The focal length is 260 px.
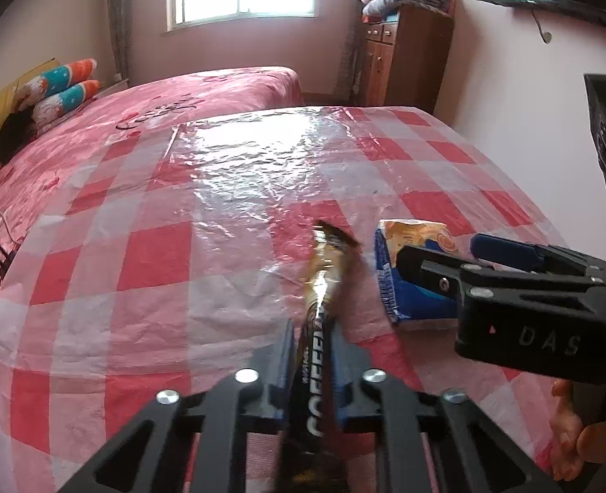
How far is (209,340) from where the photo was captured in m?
0.123

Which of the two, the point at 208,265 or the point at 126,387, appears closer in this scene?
the point at 126,387

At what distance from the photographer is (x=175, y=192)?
0.210 metres

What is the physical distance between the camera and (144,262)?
0.513ft

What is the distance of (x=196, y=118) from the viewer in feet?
1.864

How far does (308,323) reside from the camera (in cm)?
11.0

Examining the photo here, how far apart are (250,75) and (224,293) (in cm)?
118.8

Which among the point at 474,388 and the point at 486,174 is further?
the point at 486,174

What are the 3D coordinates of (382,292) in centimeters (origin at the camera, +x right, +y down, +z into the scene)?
(4.5, 2.6, 14.3)

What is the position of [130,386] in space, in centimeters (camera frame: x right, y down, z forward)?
(-9.1, 7.2, 10.0)

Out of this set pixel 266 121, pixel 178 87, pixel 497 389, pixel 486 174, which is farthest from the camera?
pixel 178 87

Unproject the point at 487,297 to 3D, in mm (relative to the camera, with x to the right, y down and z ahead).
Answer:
(50, 13, 57)

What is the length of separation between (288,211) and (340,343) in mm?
118

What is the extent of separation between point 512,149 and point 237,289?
967mm

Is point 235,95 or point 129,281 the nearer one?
point 129,281

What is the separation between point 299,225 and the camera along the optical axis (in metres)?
0.182

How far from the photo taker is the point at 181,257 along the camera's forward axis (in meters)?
0.161

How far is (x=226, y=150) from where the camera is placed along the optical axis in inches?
10.29

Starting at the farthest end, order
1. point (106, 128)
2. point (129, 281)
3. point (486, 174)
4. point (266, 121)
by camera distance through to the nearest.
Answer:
1. point (106, 128)
2. point (266, 121)
3. point (486, 174)
4. point (129, 281)

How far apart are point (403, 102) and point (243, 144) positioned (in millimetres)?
1331

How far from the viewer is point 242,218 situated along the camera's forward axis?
187 millimetres

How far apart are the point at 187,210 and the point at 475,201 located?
10.41 inches

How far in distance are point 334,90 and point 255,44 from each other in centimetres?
86.9
